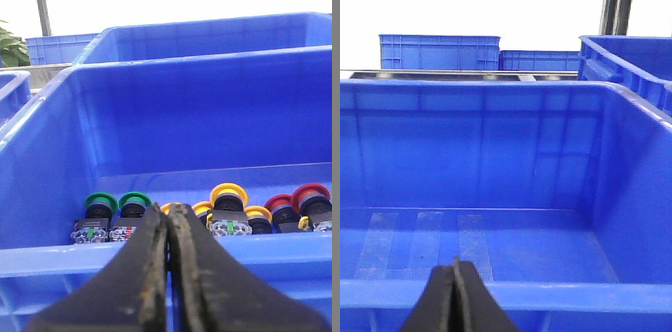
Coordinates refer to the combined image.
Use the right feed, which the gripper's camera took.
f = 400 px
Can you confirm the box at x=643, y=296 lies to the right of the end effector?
yes
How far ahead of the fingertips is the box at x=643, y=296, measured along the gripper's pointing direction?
Estimated 3.0 cm.
